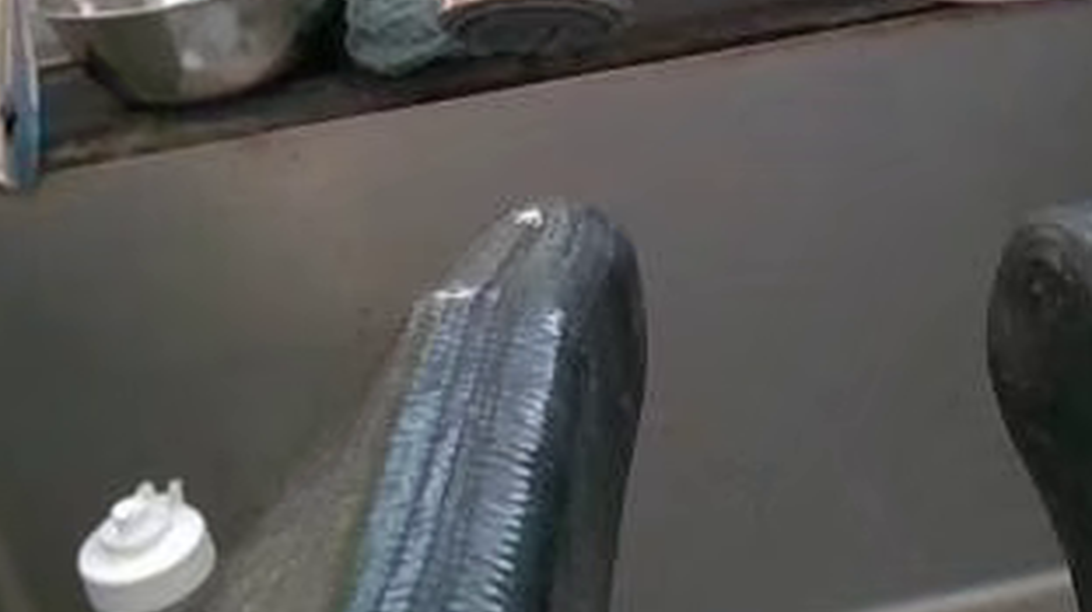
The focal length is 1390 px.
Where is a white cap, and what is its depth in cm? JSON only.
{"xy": [148, 554], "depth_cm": 32.1}
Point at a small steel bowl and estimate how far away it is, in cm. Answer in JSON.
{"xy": [187, 19], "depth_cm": 37.3}
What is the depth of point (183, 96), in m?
0.383
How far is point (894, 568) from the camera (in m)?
0.482
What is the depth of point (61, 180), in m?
0.377
